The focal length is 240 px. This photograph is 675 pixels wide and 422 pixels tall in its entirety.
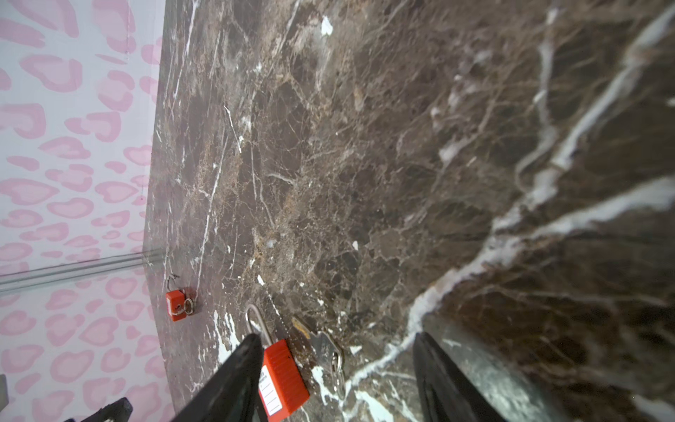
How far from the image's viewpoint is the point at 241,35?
0.669 ft

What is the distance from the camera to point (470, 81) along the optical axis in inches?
3.56

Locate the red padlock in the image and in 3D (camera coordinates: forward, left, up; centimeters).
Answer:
(283, 380), at (17.6, 3.9, -11.7)

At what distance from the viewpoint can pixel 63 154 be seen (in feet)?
1.50

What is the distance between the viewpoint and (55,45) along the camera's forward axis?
0.35 m

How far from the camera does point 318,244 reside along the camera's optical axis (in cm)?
15.9

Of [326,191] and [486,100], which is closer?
[486,100]

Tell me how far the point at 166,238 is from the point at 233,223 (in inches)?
12.82

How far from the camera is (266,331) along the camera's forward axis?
21.8cm

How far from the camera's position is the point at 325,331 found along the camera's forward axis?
0.16m

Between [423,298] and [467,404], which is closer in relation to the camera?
[467,404]

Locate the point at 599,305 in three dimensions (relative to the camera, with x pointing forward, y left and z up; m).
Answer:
(0.072, -0.081, -0.026)

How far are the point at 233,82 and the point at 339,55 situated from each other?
136 millimetres

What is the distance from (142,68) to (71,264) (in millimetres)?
601

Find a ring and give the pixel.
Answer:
(336, 363)

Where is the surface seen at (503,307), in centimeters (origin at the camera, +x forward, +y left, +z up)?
(8.9, -6.4, -3.4)

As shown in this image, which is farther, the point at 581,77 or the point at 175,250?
the point at 175,250

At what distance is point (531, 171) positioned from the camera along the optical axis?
8.0cm

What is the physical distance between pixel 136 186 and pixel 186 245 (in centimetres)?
34.6
